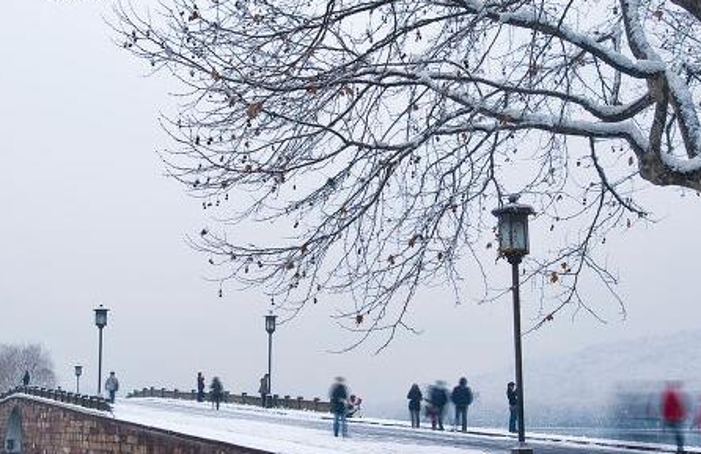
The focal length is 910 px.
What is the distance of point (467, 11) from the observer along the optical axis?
952 centimetres

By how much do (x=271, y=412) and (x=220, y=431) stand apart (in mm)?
11615

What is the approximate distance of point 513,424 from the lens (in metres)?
27.7

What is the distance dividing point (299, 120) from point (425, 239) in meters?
2.42

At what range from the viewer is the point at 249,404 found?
43096 millimetres

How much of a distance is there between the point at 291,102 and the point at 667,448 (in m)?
16.2

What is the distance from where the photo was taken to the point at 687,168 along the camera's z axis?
370 inches

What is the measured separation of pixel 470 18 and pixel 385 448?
13.2m

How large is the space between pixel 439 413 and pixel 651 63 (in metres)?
22.3

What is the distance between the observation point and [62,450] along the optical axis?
137ft

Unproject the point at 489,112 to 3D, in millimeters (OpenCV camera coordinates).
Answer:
(1449, -1193, 9811)

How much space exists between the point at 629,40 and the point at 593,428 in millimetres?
25683

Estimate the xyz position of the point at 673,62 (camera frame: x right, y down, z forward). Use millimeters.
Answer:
(3801, -1931, 11198)

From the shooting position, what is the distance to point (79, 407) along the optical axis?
128 ft

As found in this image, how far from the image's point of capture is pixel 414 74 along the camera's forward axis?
9840mm

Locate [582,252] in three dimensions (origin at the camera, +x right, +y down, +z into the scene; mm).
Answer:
(2931, 336, 11802)

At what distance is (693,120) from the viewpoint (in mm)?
9672

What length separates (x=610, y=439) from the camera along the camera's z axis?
25133 millimetres
